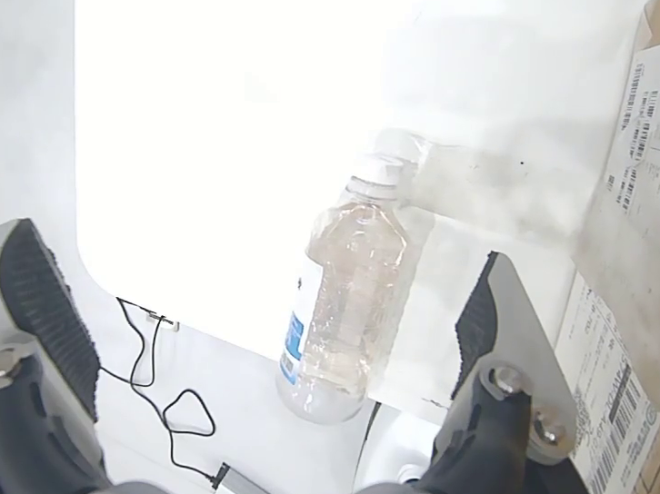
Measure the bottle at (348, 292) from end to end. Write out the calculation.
Actual size ≈ 18.3 cm
Endpoints: (318, 422), (381, 155)
Size in pixels = sqrt((381 - 318)^2 + (422 - 155)^2) = 274 px
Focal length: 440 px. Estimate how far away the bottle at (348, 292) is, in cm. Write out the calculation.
Distance = focal length * actual size / size in pixels = 440 * 18.3 / 274 = 29.4 cm
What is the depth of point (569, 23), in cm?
22.6
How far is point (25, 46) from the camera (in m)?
1.159
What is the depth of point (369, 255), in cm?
27.9
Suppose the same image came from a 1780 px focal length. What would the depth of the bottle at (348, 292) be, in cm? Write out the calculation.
Distance = focal length * actual size / size in pixels = 1780 * 18.3 / 274 = 118.9 cm
